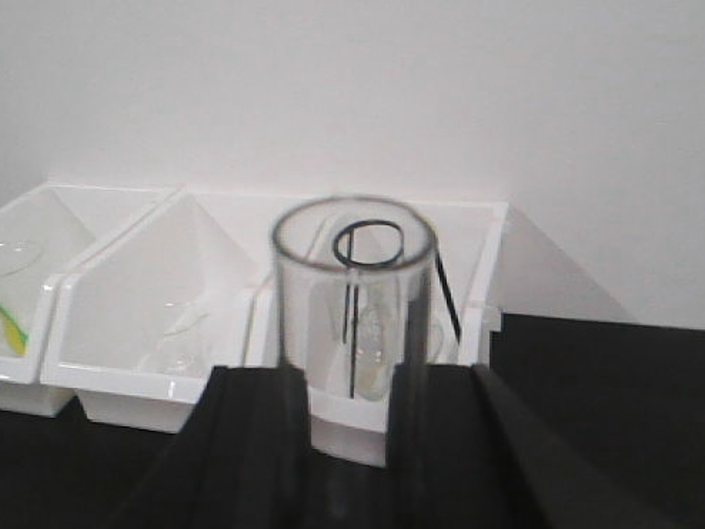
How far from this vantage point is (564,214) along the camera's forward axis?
1.977 ft

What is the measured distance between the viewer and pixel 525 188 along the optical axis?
601mm

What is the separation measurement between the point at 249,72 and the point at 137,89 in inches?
4.56

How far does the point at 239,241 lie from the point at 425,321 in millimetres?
587

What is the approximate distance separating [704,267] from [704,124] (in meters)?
0.123

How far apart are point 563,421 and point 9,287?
1.582 feet

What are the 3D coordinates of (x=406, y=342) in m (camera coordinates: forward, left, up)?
(0.113, -0.008, -0.012)

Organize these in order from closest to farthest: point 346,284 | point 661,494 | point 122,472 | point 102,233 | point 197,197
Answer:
point 346,284
point 661,494
point 122,472
point 197,197
point 102,233

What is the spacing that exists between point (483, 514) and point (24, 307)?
633 mm

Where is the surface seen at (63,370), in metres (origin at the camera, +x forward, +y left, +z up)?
(0.518, 0.209, -0.076)

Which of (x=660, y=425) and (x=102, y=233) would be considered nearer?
(x=660, y=425)

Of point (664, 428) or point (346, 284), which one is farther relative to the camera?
point (664, 428)

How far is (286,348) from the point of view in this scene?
0.413 ft

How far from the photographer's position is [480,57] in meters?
0.558

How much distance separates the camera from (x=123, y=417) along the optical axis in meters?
0.549

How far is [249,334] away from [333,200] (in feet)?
0.622

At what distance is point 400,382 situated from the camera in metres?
0.109

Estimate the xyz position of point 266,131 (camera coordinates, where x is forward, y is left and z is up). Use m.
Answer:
(0.641, 0.079, 0.122)

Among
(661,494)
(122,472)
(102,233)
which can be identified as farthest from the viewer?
(102,233)

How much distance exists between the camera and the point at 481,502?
8.6cm

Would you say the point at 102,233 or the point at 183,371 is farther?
the point at 102,233

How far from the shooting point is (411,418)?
10.2 cm

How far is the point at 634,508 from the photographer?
0.079 meters
